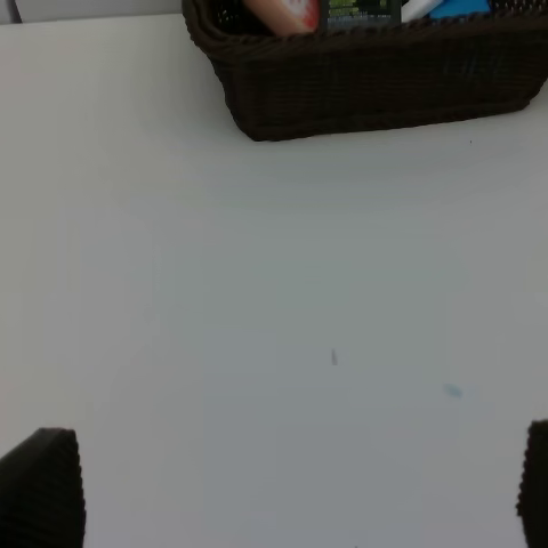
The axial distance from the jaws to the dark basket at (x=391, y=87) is 34 centimetres.
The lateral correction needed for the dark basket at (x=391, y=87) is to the right.
